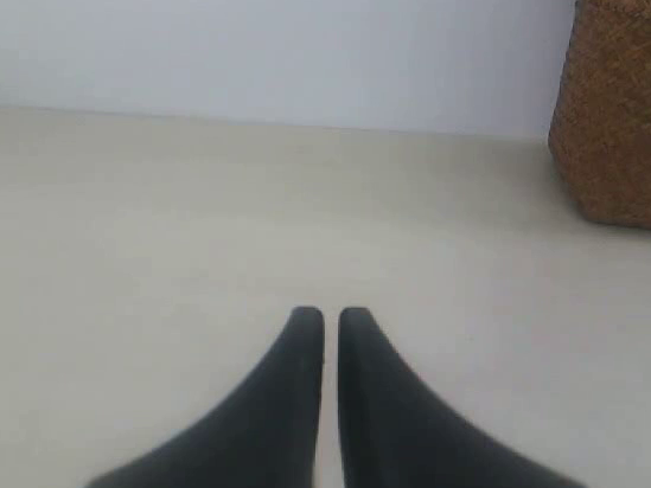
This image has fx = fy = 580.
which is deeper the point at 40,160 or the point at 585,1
the point at 40,160

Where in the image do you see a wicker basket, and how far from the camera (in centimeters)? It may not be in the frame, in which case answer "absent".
644,96, 43.7 cm

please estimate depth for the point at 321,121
68.9 cm

